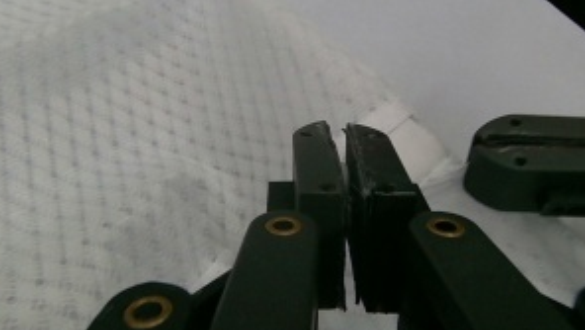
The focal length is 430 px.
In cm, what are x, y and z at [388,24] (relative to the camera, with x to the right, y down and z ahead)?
(5.3, -7.8, 23.6)

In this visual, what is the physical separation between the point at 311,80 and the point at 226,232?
0.267ft

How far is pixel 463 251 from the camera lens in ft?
0.221

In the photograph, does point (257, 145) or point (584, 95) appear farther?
point (584, 95)

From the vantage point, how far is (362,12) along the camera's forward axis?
23.3cm

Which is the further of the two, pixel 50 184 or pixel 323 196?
pixel 50 184

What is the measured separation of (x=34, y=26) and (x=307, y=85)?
106mm

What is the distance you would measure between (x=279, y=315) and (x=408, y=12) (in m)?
0.232

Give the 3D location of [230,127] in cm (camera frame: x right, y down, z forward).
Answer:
(-2.4, -1.4, 16.5)

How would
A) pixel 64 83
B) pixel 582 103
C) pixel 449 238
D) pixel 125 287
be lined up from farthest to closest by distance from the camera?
pixel 582 103
pixel 64 83
pixel 125 287
pixel 449 238

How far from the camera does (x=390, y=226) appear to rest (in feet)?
0.260

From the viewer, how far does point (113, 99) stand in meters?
0.152

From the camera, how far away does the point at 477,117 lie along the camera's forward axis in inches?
8.84

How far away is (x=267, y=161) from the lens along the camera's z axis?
163 millimetres

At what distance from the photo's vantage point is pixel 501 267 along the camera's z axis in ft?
0.208

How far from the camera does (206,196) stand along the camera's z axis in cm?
14.4

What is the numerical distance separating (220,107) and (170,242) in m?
0.060

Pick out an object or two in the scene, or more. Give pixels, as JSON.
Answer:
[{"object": "mesh bag", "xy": [72, 163]}]
